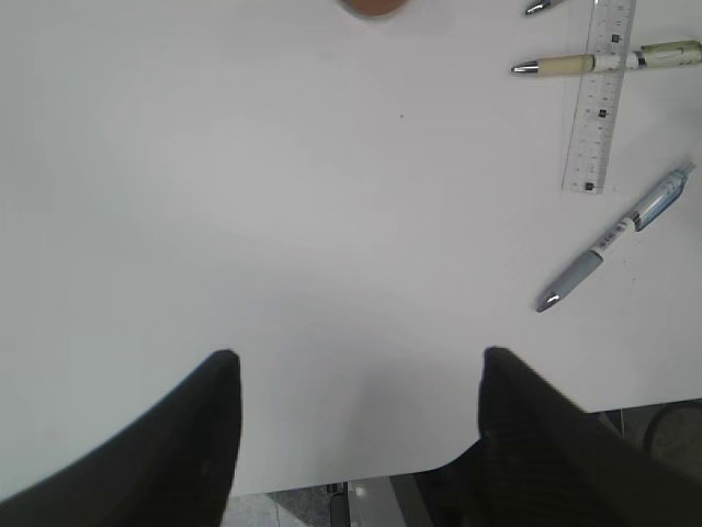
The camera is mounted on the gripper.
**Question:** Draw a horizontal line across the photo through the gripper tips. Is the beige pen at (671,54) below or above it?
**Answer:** Above.

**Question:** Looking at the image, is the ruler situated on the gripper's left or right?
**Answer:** Right.

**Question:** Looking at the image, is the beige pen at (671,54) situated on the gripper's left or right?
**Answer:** Right.

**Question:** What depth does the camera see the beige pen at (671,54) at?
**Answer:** 372 mm.

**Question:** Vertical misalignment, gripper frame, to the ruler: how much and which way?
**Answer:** 9 mm up.

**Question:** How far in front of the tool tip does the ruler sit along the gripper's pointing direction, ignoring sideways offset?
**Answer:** 276 mm.

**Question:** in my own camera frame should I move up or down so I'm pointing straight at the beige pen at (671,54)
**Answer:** Up.

